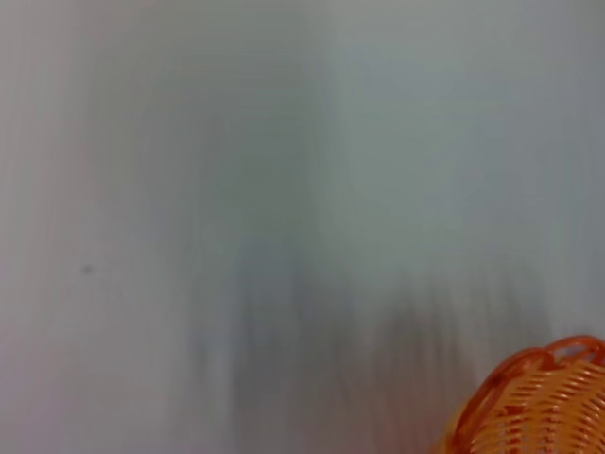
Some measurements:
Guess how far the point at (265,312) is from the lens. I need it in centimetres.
22.0 centimetres
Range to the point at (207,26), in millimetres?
233 millimetres
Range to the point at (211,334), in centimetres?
20.2 centimetres
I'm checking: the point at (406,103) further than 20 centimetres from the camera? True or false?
True
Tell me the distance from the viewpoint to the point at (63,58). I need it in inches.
7.5 inches
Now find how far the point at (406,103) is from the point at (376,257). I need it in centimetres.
9.5 centimetres
